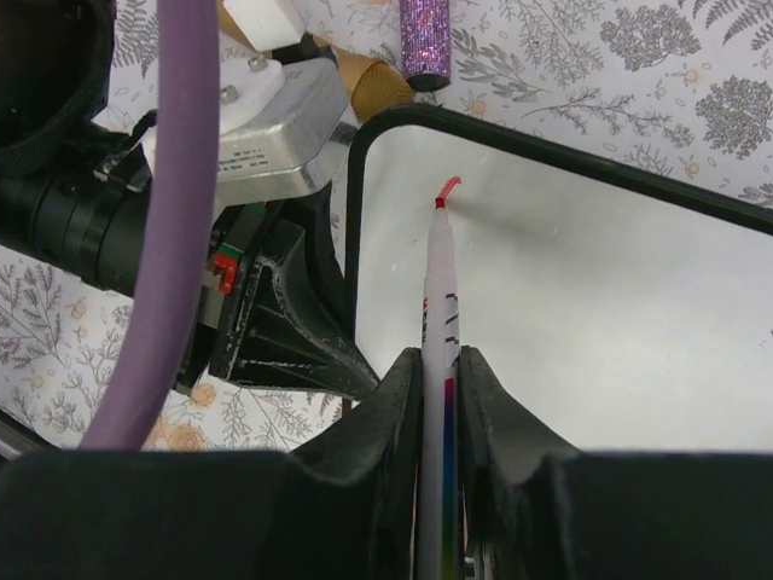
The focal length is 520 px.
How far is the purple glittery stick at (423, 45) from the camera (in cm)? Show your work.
Real span ~ 3.5 cm
Endpoints: (402, 45), (449, 45)
Span in pixels = 449 - 402 = 47 px
Distance = focal length * real span / span in pixels = 520 * 3.5 / 47 = 38.7 cm
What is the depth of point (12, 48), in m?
0.154
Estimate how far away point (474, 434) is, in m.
0.087
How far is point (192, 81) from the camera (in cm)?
6.7
